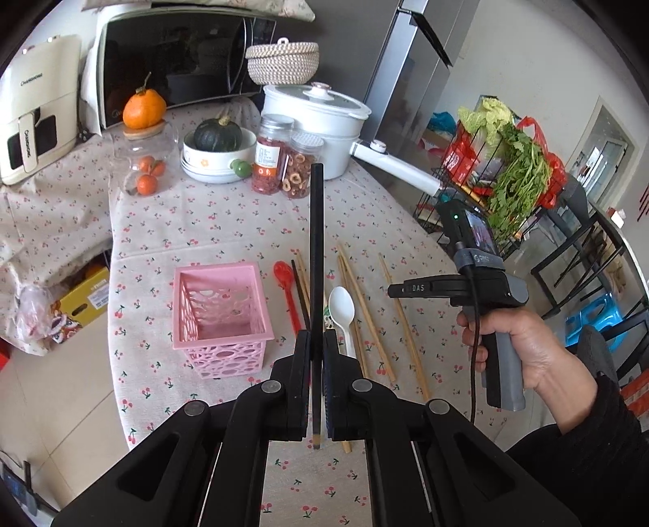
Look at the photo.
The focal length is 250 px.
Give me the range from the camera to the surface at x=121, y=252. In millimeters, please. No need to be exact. 288 mm
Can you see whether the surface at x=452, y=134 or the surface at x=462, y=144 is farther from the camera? The surface at x=452, y=134
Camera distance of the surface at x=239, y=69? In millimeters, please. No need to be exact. 440 mm
